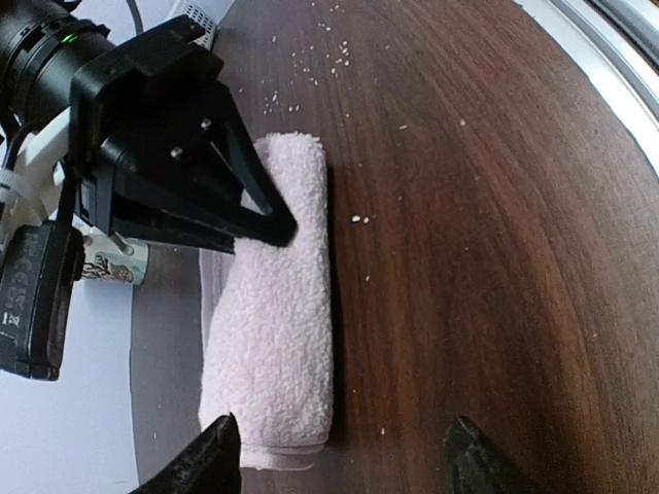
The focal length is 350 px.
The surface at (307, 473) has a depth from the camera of 16.3 cm.
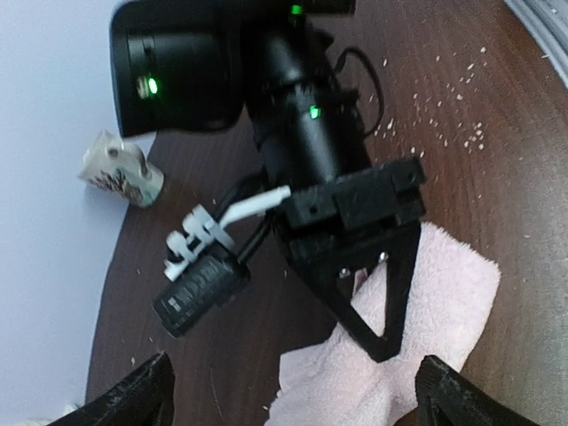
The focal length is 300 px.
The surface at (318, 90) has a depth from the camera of 14.3 cm.
